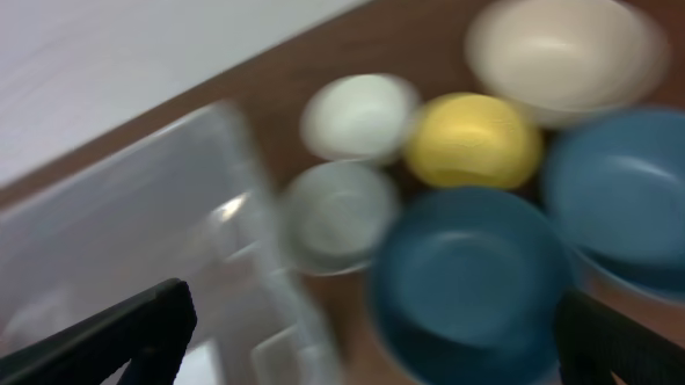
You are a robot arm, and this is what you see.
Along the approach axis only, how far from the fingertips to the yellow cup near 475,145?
12.7 inches
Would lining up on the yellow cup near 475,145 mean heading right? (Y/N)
Y
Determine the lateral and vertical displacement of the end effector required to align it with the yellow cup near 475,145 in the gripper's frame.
4.6 inches right, 2.8 inches down
